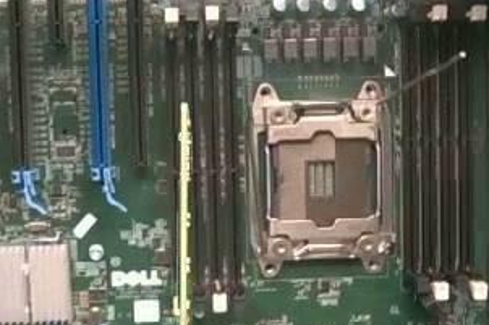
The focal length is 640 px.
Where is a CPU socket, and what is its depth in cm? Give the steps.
Pixel: (321, 173)
Edge pixels: (319, 101), (322, 260)
Size in the image = sqrt((322 - 319)**2 + (260 - 101)**2) = 159 px
True size ~ 8.4 cm
Depth = focal length * true size / size in the image = 640 * 8.4 / 159 = 33.8 cm
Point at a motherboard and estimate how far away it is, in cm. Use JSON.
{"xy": [224, 122], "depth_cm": 33.8}
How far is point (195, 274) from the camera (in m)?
0.34
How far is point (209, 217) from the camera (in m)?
0.34
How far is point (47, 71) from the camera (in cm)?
33.9
